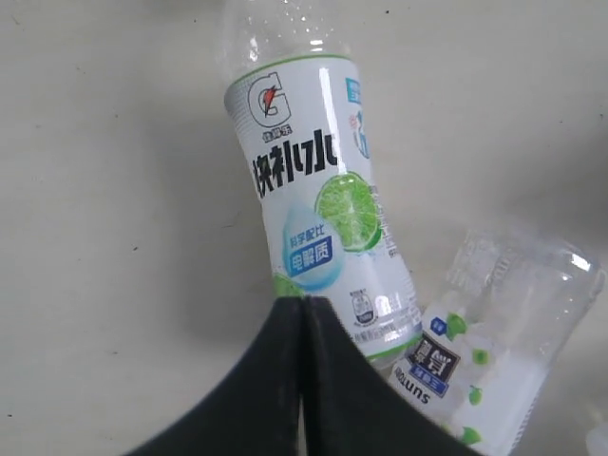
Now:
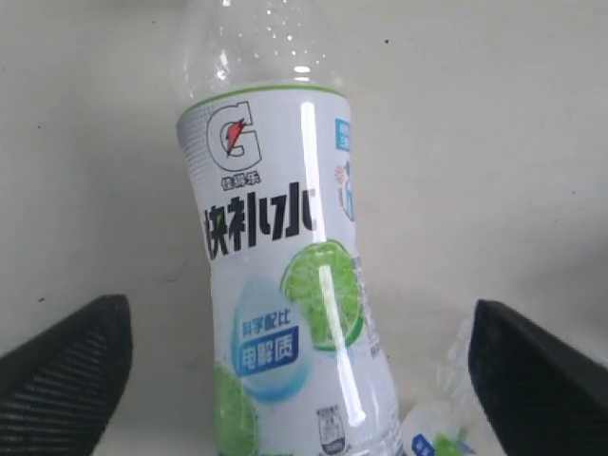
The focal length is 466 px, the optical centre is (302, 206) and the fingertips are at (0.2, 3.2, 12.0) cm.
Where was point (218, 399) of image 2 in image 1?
[277, 297]
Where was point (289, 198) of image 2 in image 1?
[315, 142]
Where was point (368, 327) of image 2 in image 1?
[385, 236]
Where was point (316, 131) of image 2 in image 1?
[331, 89]
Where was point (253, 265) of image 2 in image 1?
[293, 195]
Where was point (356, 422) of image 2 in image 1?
[381, 299]
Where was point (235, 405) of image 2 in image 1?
[290, 297]
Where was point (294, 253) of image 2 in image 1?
[323, 183]
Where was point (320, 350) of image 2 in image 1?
[349, 251]
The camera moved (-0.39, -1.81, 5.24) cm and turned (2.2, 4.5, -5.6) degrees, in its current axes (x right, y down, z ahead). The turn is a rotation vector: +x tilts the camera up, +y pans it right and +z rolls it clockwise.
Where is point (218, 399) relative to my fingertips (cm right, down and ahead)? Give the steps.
Same point in image 1: (277, 297)
Lens distortion: small
Without the rotation = (277, 297) rotated by (-2.2, -4.5, 5.6) degrees = (230, 312)
Parallax in y = 312 - 399 = -87 px
Pixels from centre = 312 - 206 = 106 px
Depth = (focal length * move down - pixels from centre * move ahead) / parallax = (466 * (-1.81) - 106 * 5.24) / (-87) = (-843.46 - 555.44) / (-87) = -1398.9 / (-87) = 16.1 cm
Right of the camera = (x - centre x) * depth / focal length = (218 - 302) * 16.1 / 466 = -2.9 cm
Down from the camera = (y - centre y) * depth / focal length = (399 - 206) * 16.1 / 466 = 6.7 cm
From the fingertips = (right, down, depth) - fingertips = (-2.9, 6.7, 16.1) - (0.2, 3.2, 12.0) = (-3.1, 3.5, 4.1) cm
If I closed now, would that point be between the fingertips? no
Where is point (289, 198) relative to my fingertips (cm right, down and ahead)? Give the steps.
Same point in image 1: (315, 142)
Lens distortion: small
Without the rotation = (315, 142) rotated by (-2.2, -4.5, 5.6) degrees = (284, 160)
Parallax in y = 160 - 198 = -38 px
Pixels from centre = 160 - 206 = -46 px
Depth = (focal length * move down - pixels from centre * move ahead) / parallax = (466 * (-1.81) - (-46) * 5.24) / (-38) = (-843.46 - (-241.04)) / (-38) = -602.42 / (-38) = 15.9 cm
Right of the camera = (x - centre x) * depth / focal length = (289 - 302) * 15.9 / 466 = -0.4 cm
Down from the camera = (y - centre y) * depth / focal length = (198 - 206) * 15.9 / 466 = -0.3 cm
From the fingertips = (right, down, depth) - fingertips = (-0.4, -0.3, 15.9) - (0.2, 3.2, 12.0) = (-0.6, -3.5, 3.9) cm
If I closed now, would that point be between the fingertips? no
